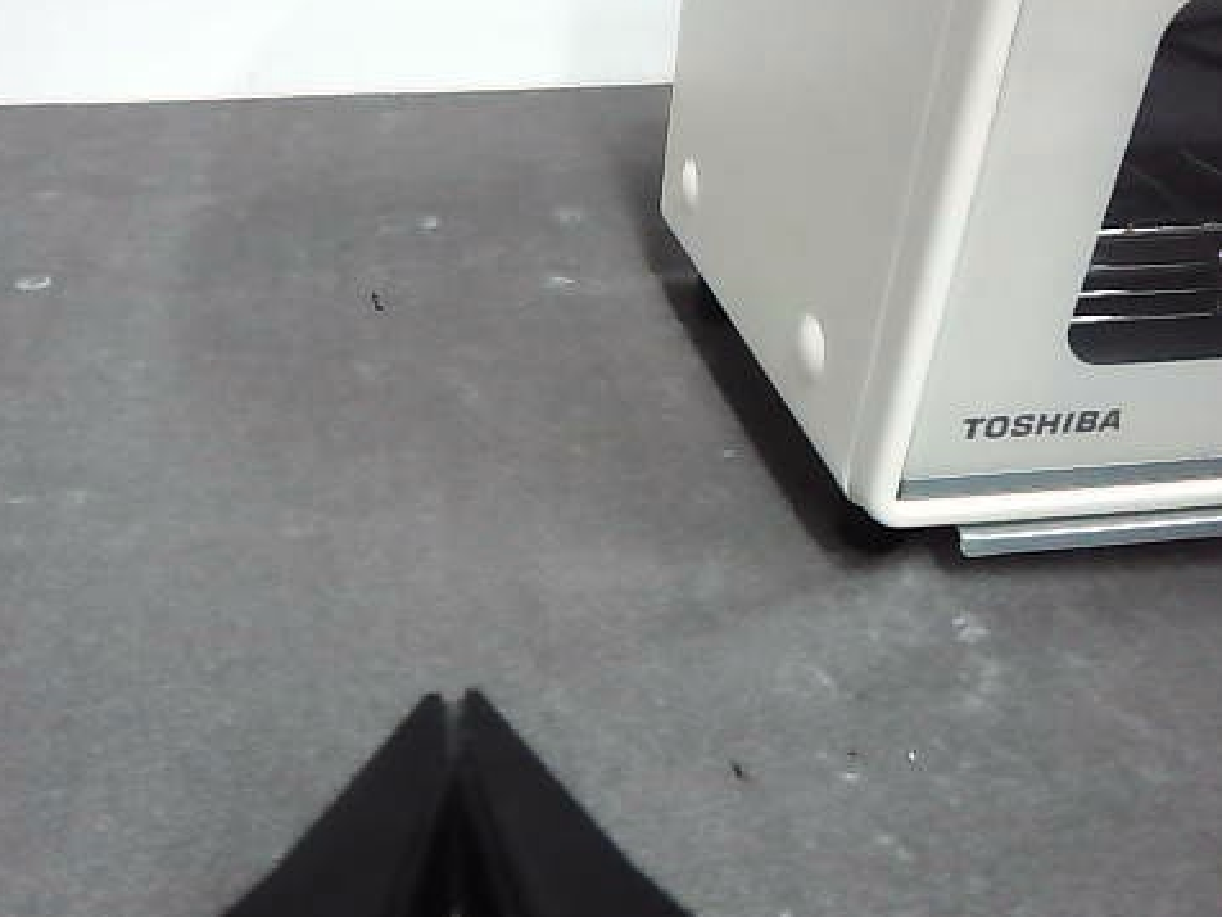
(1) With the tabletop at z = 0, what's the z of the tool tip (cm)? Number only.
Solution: 12
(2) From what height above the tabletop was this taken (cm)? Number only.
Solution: 21
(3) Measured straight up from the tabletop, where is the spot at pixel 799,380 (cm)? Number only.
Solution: 4
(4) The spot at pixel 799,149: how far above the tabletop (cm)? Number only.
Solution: 10
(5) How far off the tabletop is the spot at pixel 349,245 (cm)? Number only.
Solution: 0
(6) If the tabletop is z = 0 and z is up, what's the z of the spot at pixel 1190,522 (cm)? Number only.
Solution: 2
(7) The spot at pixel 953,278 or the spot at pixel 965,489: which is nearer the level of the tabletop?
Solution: spot at pixel 965,489
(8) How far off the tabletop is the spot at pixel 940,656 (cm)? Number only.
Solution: 0
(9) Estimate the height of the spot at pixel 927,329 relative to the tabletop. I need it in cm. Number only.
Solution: 8
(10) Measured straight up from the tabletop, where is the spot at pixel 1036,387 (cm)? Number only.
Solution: 7
